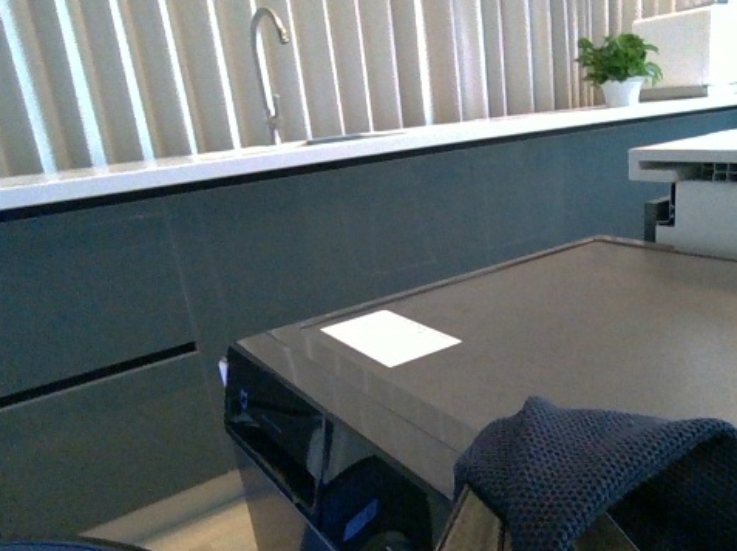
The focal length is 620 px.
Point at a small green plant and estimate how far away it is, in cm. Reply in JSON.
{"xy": [620, 54], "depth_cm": 234.2}
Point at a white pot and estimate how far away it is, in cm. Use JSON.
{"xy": [621, 91], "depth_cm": 241.5}
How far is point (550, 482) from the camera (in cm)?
8.0
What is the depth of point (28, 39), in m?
1.49
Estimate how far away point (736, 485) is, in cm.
8.7
